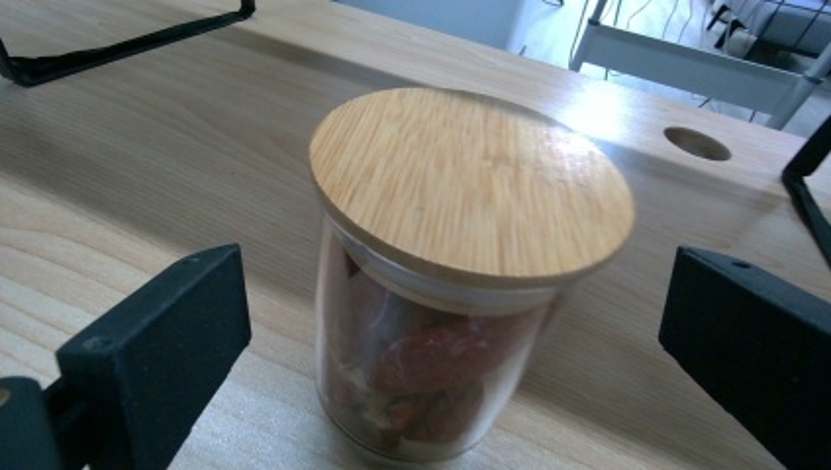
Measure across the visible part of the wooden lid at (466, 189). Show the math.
True size ~ 6.6 cm
Edge pixels: (313, 145), (627, 235)
Size in the image = sqrt((627 - 313)**2 + (235 - 145)**2) = 327 px
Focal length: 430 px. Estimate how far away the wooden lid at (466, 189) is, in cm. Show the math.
Distance = focal length * true size / size in the image = 430 * 6.6 / 327 = 8.7 cm
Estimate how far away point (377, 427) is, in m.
0.120
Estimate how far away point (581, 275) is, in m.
0.076
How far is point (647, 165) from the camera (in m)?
0.290
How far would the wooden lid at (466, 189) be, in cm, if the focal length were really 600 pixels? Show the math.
Distance = focal length * true size / size in the image = 600 * 6.6 / 327 = 12.1 cm
